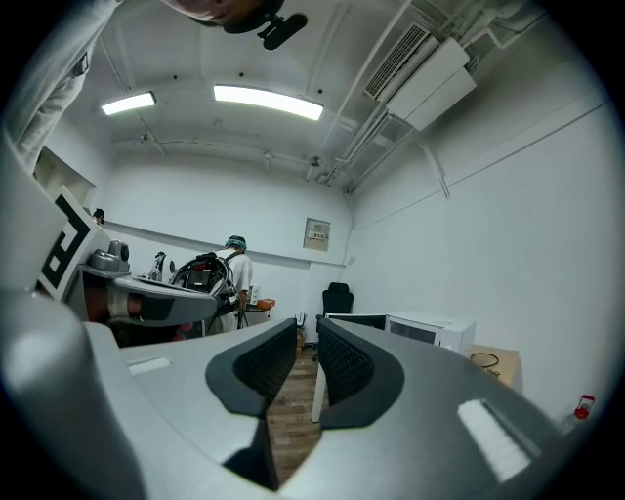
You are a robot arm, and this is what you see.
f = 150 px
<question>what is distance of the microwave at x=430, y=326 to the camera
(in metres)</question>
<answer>about 0.5 metres</answer>
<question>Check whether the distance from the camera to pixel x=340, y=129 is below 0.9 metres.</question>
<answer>no</answer>
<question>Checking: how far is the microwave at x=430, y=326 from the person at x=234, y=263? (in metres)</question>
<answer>about 1.2 metres</answer>
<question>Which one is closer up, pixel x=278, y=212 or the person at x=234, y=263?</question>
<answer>the person at x=234, y=263</answer>
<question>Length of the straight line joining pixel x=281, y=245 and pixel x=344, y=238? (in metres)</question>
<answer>about 1.2 metres</answer>
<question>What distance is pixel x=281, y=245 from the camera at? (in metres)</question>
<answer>about 2.4 metres</answer>
